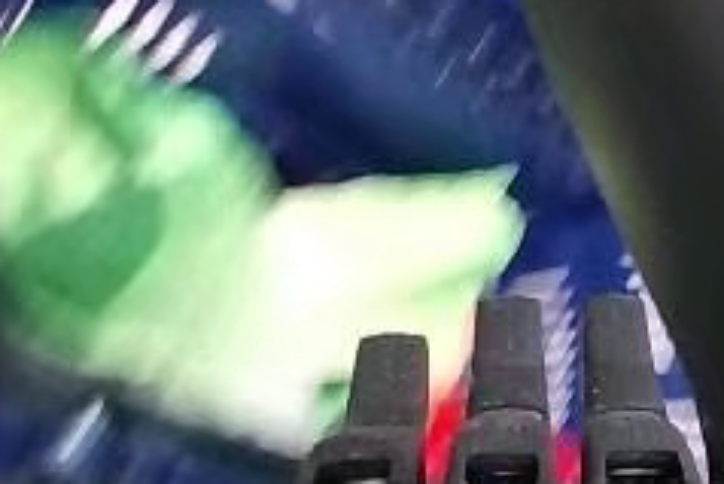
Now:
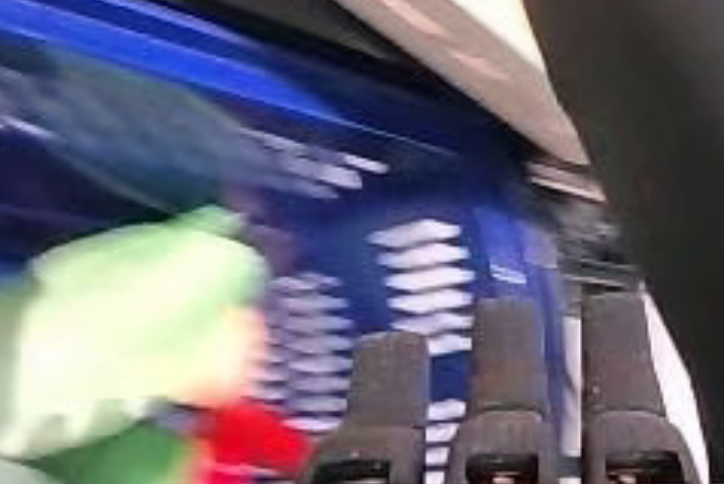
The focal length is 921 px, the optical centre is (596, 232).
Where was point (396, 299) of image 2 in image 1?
hidden
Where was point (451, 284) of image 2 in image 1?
out of view
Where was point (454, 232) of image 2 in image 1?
out of view
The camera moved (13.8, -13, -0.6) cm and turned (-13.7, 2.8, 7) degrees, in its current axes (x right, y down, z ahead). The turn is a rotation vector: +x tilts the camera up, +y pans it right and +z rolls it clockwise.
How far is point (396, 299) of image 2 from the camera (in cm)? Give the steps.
Match in image 1: hidden, so can't triangulate
Depth ≈ 55.8 cm
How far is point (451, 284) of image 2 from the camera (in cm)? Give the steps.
Match in image 1: out of view, so can't triangulate
Depth ≈ 53.7 cm
